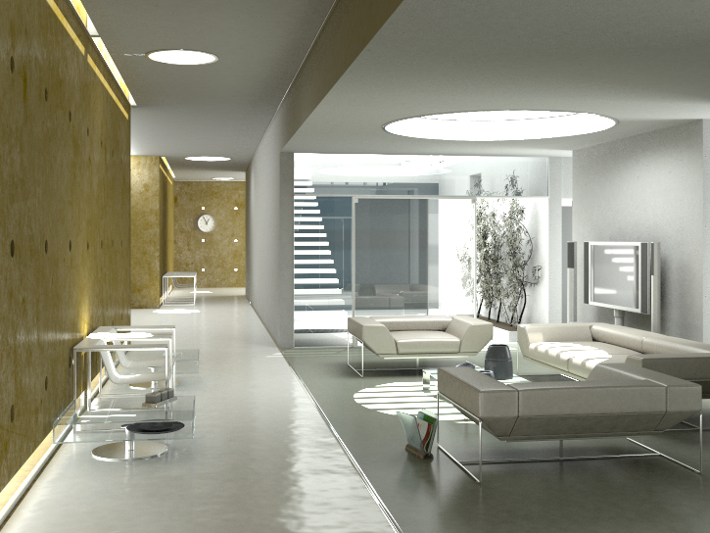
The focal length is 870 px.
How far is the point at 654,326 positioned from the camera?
9.01 meters

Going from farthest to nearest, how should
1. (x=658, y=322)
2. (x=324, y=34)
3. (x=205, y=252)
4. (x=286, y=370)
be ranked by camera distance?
1. (x=205, y=252)
2. (x=286, y=370)
3. (x=658, y=322)
4. (x=324, y=34)

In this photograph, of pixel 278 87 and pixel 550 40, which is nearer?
pixel 550 40

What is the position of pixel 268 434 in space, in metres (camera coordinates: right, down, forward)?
(-0.66, 1.29, 6.71)

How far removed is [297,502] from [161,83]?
6359 mm

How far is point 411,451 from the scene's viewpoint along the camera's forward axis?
615cm

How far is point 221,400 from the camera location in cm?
812

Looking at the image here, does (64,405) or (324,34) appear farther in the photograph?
(324,34)

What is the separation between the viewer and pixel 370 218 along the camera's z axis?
12.1 m

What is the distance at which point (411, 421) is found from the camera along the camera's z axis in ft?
19.8

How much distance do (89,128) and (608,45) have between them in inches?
182

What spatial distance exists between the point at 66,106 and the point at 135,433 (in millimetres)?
2488

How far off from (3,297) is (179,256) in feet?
73.3

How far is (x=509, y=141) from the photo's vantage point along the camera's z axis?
1067 cm

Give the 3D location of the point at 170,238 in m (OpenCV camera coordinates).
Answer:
(-5.20, -0.79, 24.44)

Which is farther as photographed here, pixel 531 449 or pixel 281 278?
pixel 281 278

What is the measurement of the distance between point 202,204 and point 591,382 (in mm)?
22072

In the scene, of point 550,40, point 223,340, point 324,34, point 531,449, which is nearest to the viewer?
point 550,40

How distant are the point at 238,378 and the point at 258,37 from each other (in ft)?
12.1

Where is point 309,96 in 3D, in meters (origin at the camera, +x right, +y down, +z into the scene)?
(-0.44, -1.64, 8.35)

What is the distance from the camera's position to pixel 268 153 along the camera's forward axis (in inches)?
555

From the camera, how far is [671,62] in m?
5.88

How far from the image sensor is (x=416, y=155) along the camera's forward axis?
1225 centimetres
